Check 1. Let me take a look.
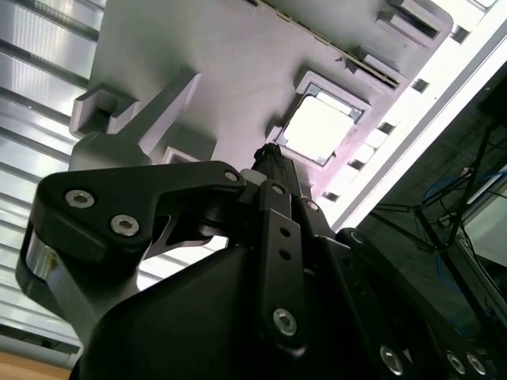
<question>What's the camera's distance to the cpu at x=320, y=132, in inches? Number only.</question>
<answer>9.5</answer>
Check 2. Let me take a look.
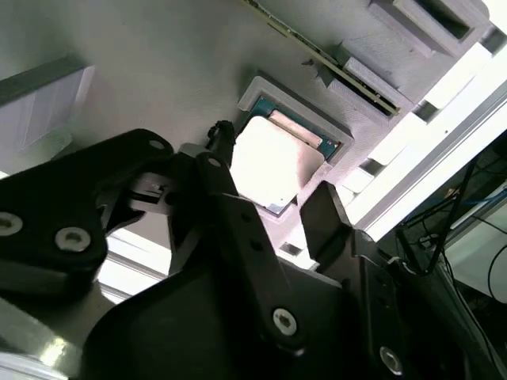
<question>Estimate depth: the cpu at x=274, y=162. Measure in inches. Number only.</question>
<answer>6.2</answer>
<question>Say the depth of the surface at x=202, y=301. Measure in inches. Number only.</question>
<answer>2.7</answer>
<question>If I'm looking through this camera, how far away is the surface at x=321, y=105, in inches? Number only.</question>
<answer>6.2</answer>
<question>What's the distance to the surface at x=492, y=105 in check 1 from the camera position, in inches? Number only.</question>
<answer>41.8</answer>
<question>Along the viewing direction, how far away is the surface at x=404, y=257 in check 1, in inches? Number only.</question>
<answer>57.7</answer>
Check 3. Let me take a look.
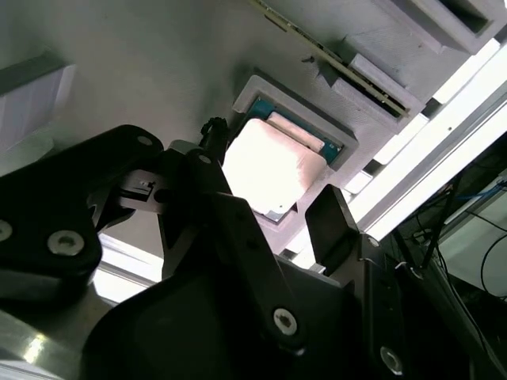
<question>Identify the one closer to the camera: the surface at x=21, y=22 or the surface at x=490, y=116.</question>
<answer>surface at x=21, y=22</answer>
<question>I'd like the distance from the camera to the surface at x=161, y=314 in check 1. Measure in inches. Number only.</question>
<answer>2.4</answer>
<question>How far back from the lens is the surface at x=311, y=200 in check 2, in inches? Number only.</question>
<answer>6.3</answer>
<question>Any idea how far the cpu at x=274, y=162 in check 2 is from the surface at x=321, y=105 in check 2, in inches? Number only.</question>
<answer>1.5</answer>
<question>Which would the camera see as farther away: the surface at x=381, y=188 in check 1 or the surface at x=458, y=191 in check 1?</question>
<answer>surface at x=458, y=191 in check 1</answer>
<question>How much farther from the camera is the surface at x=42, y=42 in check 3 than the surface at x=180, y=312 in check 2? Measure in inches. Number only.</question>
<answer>2.7</answer>
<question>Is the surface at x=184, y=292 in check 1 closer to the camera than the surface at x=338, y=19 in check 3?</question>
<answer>yep</answer>
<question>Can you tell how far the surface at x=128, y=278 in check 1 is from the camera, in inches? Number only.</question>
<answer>3.0</answer>
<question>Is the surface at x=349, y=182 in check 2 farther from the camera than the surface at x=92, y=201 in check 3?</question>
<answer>yep</answer>
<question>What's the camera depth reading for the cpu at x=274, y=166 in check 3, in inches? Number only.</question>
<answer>5.7</answer>
